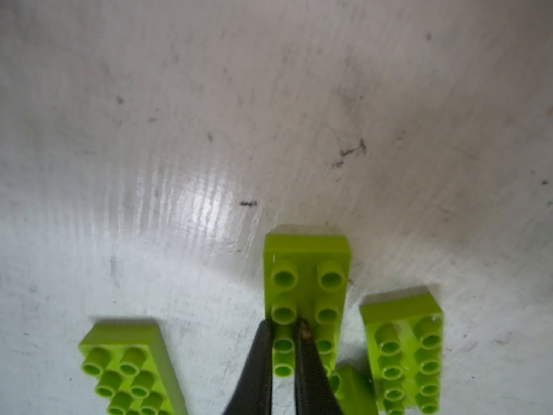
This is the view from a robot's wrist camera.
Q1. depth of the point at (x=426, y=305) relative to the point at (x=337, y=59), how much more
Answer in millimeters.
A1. 31 mm

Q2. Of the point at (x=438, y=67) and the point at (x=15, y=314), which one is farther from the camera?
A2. the point at (x=15, y=314)

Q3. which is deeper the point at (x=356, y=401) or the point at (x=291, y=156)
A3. the point at (x=356, y=401)

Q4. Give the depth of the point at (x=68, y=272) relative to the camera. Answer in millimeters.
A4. 102 mm

